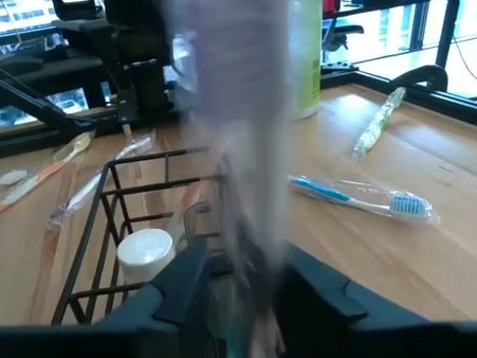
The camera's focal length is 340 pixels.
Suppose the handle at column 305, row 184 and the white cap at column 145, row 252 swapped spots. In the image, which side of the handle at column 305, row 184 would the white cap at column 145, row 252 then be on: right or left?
right

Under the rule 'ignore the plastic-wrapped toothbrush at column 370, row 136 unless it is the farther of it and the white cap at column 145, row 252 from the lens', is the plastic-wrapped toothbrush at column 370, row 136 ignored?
no

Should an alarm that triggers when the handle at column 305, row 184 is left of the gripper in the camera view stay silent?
yes

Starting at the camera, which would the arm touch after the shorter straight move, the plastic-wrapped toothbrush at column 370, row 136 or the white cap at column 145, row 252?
the white cap

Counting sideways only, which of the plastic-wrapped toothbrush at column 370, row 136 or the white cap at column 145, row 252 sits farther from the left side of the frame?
the plastic-wrapped toothbrush

